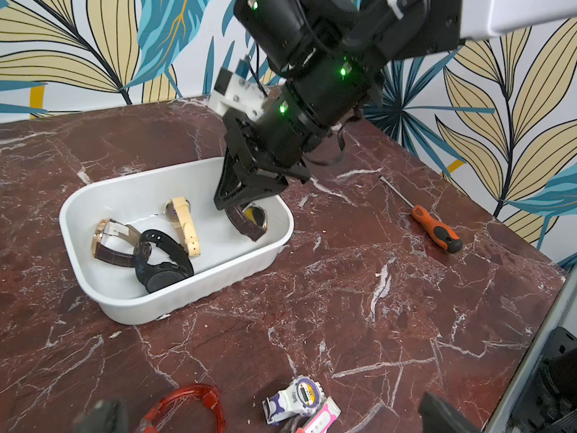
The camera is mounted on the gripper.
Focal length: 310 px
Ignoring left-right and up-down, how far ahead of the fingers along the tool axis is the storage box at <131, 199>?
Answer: roughly 12.0in
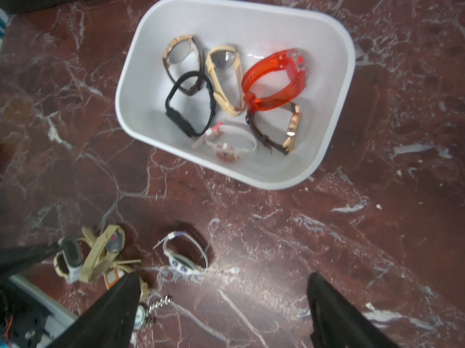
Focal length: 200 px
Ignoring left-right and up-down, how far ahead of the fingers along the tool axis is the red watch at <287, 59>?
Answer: roughly 7.8in
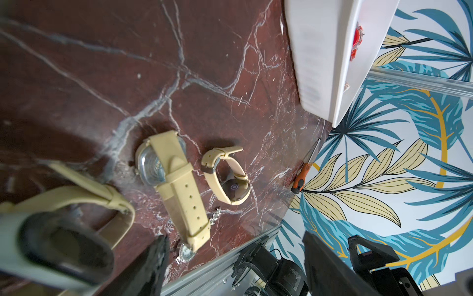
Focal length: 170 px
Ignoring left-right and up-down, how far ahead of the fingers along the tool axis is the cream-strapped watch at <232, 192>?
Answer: roughly 3.2in
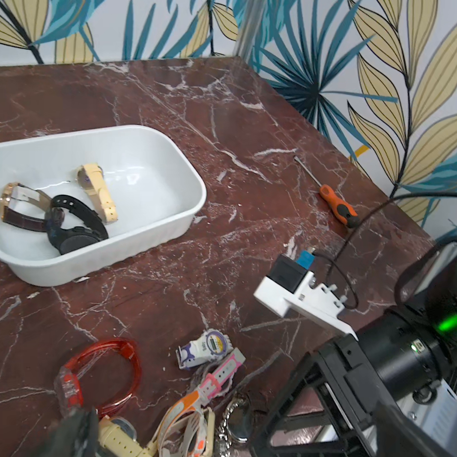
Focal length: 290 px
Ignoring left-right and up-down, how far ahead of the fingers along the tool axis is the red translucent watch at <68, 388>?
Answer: roughly 4.4in
